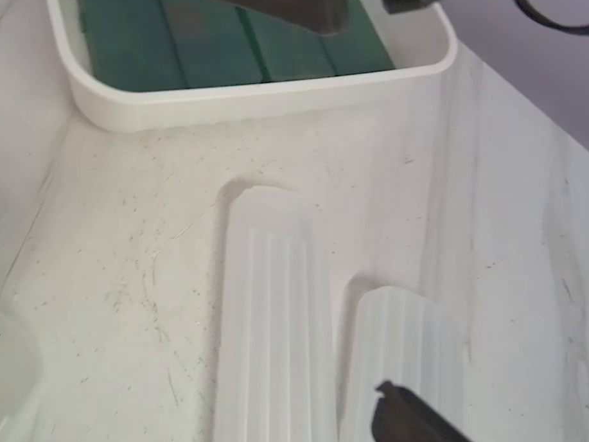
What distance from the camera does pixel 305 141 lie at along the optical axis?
40.7 centimetres

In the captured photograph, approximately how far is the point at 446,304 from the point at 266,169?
0.577 feet

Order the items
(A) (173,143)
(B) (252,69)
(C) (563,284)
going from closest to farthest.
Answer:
(A) (173,143) → (B) (252,69) → (C) (563,284)

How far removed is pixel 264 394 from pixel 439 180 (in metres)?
0.260

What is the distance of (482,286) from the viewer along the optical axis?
1.424ft

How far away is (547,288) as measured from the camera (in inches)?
18.35

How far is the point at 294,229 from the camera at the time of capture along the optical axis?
1.158ft

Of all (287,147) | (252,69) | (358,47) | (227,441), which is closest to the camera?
(227,441)

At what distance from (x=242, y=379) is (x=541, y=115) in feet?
1.490

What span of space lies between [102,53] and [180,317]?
0.201 meters

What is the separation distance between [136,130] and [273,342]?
7.05 inches

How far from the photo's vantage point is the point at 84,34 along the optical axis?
12.93 inches

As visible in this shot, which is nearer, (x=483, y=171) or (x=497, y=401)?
(x=497, y=401)

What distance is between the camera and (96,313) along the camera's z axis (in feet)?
0.904

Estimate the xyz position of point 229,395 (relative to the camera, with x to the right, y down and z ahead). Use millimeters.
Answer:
(-45, 105, 296)

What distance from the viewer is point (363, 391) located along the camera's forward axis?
0.343 m

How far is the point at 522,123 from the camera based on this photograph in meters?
0.549

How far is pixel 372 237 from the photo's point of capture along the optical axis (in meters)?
0.402

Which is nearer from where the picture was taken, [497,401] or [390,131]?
[497,401]

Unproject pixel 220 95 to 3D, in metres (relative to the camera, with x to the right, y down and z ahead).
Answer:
(-0.052, -0.083, 0.297)

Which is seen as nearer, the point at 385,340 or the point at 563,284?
the point at 385,340

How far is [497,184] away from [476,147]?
3.9 cm

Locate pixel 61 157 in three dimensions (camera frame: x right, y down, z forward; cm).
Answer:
(-17.6, -4.4, 29.6)
